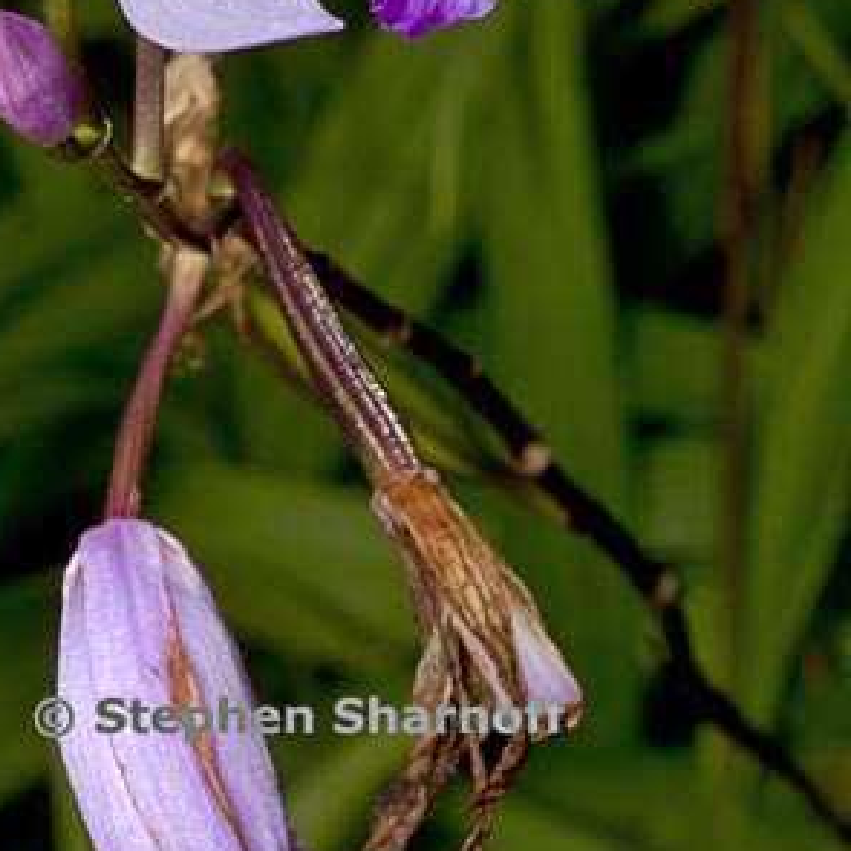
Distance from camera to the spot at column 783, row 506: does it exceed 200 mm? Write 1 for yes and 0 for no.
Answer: 1
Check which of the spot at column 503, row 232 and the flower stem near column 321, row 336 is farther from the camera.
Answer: The spot at column 503, row 232
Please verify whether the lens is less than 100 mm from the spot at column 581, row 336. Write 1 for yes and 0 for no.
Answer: 0
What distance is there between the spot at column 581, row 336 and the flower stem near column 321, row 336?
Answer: Roughly 106 mm
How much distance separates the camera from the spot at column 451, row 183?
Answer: Roughly 318 mm
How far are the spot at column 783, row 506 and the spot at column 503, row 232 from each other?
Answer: Roughly 37 mm
